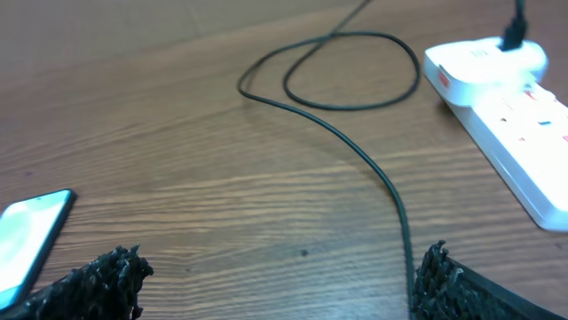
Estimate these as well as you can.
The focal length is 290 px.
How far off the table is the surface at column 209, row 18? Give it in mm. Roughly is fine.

27

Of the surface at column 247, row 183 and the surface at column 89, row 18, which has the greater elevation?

surface at column 89, row 18

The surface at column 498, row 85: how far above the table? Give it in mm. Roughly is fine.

42

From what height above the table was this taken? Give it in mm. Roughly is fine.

192

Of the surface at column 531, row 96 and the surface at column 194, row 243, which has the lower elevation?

surface at column 194, row 243

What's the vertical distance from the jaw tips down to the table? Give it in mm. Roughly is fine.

102

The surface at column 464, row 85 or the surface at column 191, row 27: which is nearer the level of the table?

surface at column 191, row 27

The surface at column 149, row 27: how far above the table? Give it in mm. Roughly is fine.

37

